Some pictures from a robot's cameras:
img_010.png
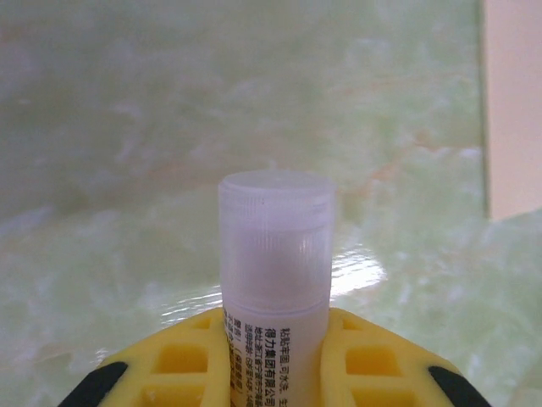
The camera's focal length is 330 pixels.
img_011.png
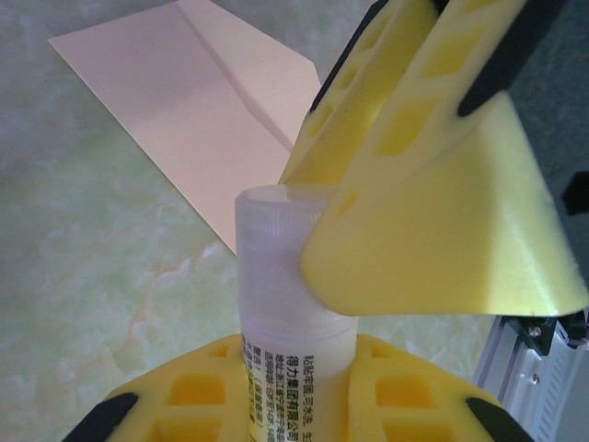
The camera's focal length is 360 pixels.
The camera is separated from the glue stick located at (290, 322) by 65 mm.
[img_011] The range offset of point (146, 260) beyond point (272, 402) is 168 mm.
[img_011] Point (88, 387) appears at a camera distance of 197 mm.
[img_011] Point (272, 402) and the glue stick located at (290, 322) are 14 mm apart.
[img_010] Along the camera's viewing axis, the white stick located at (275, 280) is 63 mm out.
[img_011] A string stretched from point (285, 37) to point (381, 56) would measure 309 mm.
